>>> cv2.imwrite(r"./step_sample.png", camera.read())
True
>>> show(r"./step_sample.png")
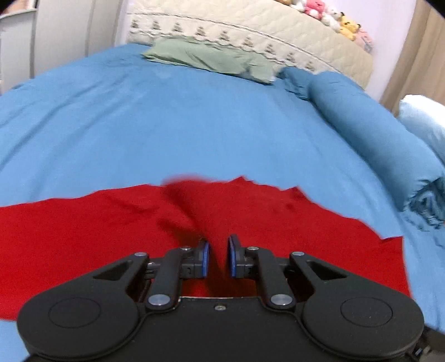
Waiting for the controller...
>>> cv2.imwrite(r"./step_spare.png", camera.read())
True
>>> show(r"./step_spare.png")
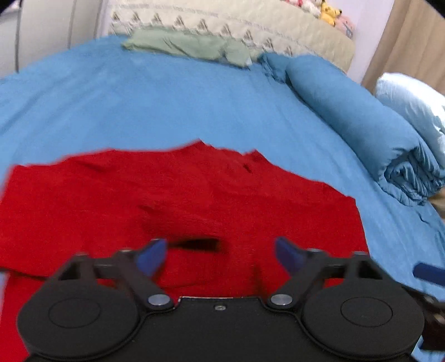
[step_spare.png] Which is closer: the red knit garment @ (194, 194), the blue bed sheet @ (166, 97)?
Should be the red knit garment.

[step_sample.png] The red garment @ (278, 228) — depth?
Close to 10.3 inches.

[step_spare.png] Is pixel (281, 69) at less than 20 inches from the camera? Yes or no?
no

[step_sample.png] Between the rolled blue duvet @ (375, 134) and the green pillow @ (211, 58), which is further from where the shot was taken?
That would be the green pillow.

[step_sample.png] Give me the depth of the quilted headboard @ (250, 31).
Roughly 39.4 inches.

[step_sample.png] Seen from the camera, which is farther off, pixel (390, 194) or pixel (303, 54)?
My answer is pixel (303, 54).

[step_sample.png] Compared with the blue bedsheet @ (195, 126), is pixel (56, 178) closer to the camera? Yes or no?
yes

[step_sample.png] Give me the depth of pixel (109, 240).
The camera is 7.1 inches from pixel (109, 240).

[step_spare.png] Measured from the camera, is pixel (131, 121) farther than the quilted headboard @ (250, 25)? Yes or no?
no

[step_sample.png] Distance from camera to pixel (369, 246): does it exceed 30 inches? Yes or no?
no

